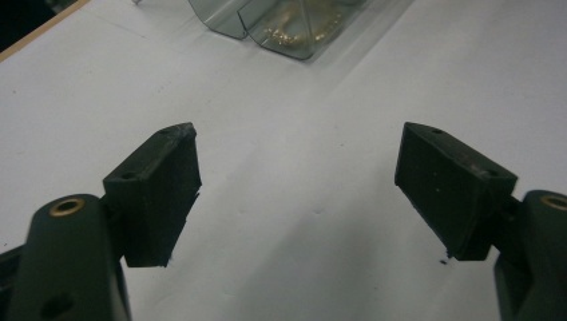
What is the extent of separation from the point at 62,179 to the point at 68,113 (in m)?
0.07

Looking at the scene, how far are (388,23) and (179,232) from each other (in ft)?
0.58

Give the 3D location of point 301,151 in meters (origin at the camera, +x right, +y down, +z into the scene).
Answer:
(0.010, -0.004, 0.149)

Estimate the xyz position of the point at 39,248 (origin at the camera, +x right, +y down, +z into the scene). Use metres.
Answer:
(-0.050, 0.018, 0.059)

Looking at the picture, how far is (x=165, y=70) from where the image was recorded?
0.22 m

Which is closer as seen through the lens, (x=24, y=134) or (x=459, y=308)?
(x=459, y=308)

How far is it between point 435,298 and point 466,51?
0.429ft

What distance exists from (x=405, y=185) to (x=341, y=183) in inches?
1.43

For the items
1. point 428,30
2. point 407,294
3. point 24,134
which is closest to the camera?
point 407,294

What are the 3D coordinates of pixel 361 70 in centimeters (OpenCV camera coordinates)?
(4.6, -5.3, 16.9)

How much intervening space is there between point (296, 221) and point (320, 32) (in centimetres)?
12.4

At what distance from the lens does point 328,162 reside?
141 mm

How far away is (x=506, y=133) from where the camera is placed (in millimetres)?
127

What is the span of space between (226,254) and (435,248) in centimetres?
8.5

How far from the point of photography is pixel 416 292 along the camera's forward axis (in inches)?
4.05

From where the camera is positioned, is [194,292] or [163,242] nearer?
[163,242]

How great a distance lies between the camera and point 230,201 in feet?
0.47

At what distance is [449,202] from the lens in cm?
7.9

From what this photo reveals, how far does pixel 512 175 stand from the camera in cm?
6.9

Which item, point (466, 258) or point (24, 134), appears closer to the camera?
point (466, 258)

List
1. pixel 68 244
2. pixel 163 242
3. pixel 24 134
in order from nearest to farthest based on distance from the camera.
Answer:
pixel 68 244 < pixel 163 242 < pixel 24 134

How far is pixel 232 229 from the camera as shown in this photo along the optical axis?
0.14 m

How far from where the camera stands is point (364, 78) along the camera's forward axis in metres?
0.17
